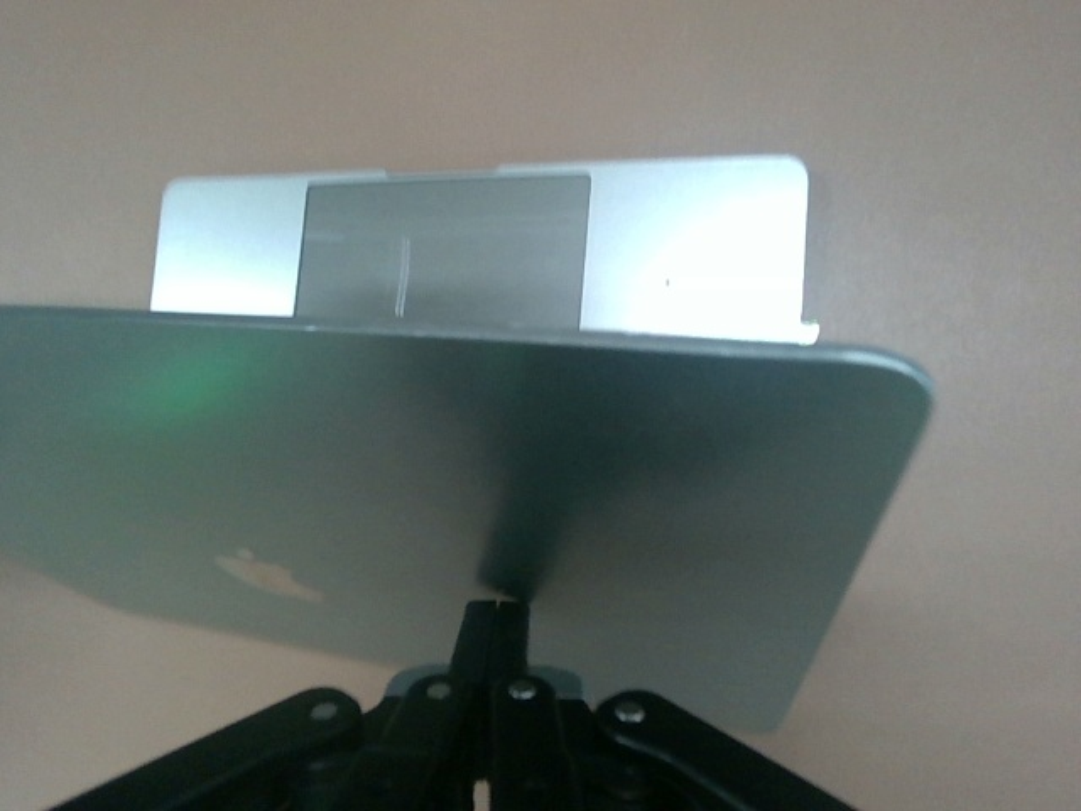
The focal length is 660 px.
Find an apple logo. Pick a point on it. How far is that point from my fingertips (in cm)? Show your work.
Where the fingertips would meet: at (501, 646), depth ≈ 16.4 cm
Apple logo: at (272, 578), depth ≈ 19.8 cm
Ahead = object depth − fingertip depth = 19.8 − 16.4 = 3.4 cm
Right of the fingertips ≈ -7.2 cm
Down from the fingertips ≈ -0.8 cm
Straight-line distance = √(ahead² + right² + down²) = √(3.4² + (-7.2)² + (-0.8)²) = 8.0 cm
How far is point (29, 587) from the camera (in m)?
0.333
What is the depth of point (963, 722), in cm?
22.5
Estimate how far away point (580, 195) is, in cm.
26.5
